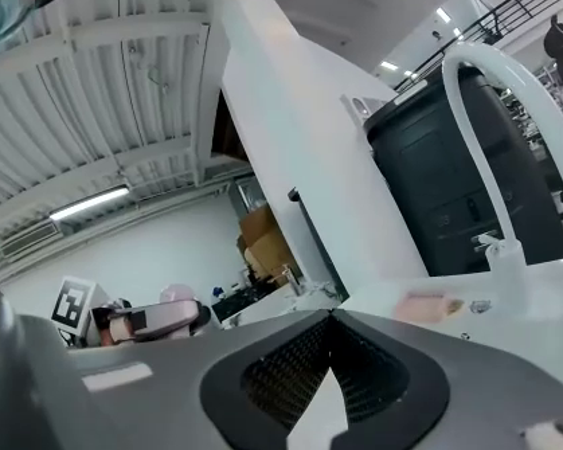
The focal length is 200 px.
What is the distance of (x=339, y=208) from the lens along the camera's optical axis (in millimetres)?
610

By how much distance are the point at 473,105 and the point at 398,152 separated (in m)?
0.315

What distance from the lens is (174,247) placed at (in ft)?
11.830

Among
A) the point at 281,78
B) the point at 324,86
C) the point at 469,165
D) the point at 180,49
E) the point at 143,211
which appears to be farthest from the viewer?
the point at 143,211

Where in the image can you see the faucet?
(556, 144)

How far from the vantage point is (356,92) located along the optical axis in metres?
2.129

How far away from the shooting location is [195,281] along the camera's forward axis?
3.584 m

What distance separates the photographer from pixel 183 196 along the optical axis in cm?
358.8

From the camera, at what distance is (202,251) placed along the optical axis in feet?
12.198

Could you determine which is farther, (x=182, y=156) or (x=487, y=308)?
(x=182, y=156)

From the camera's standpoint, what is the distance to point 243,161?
322.7 centimetres

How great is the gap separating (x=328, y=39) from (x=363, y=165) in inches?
208.68

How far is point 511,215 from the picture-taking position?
38.6 cm

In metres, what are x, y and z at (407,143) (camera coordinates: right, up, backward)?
(0.443, 0.296, -0.598)

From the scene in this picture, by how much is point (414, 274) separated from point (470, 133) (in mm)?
594

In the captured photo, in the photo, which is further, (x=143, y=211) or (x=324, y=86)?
(x=143, y=211)

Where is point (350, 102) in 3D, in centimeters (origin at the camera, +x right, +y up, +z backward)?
(67.4, 129.8, -183.5)

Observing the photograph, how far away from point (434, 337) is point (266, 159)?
63.12 inches
